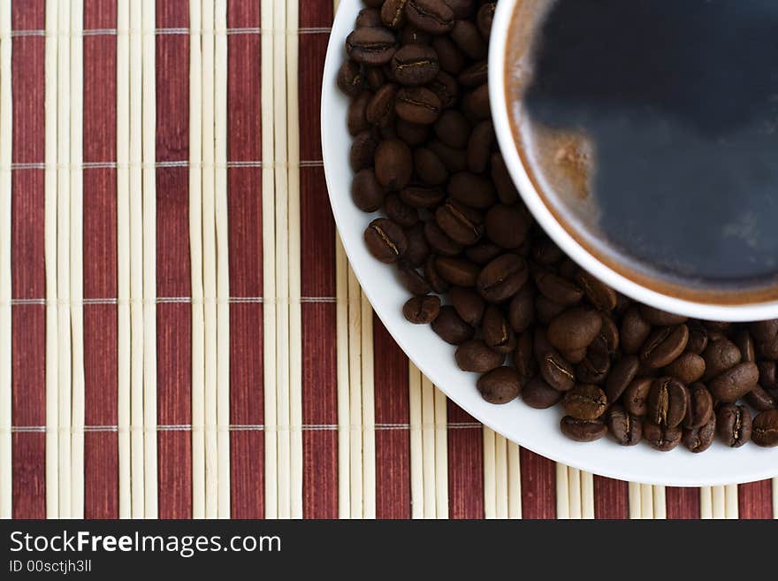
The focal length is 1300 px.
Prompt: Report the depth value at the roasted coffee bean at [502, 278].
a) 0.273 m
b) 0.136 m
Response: a

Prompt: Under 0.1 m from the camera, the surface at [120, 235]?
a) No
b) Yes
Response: a

